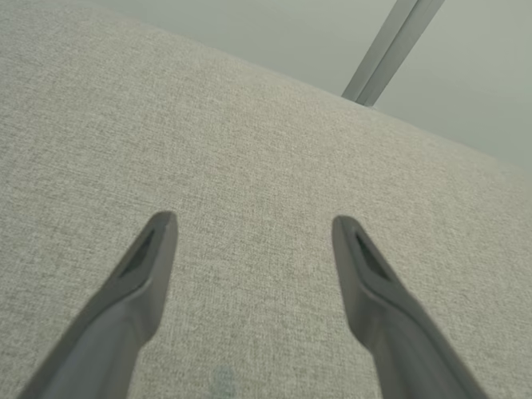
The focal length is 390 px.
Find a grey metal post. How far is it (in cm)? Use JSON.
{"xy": [410, 11], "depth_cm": 57.4}
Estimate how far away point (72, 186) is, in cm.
17.5
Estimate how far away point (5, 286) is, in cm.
13.7
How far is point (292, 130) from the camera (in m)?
0.28
